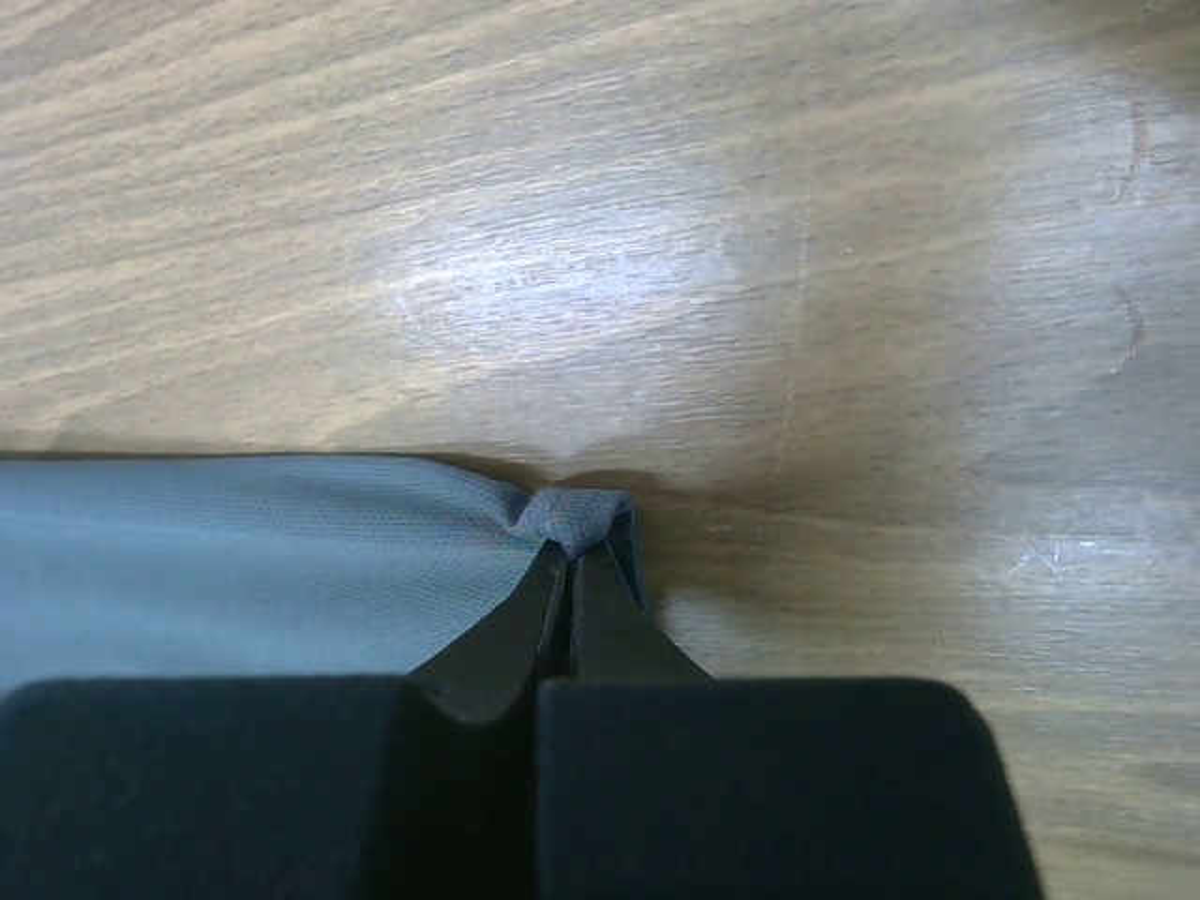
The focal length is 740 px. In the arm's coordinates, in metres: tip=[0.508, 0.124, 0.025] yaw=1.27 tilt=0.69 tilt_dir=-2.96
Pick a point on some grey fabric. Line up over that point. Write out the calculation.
Grey fabric: at (244, 563)
Where the gripper would land: (585, 540)
Offset right in the image: about -0.090 m
Offset up in the image: about -0.015 m
Image right, in the arm's axes = (cos(yaw), sin(yaw)) = (cos(1.27), sin(1.27)) = (0.296, 0.955)
Image up, in the arm's axes = (-sin(yaw), cos(yaw)) = (-0.955, 0.296)
Move = offset right * image right + offset up * image up = -0.090 * (0.296, 0.955) + (-0.015) * (-0.955, 0.296) = (-0.012, -0.090) m
Target = tip + move = (0.508, 0.124) + (-0.012, -0.090) = (0.496, 0.034) m
Distance to move = sqrt((-0.012)^2 + (-0.090)^2) = 0.091 m
Already lined up (within 0.02 m)? 0.091 >= 0.02, so no
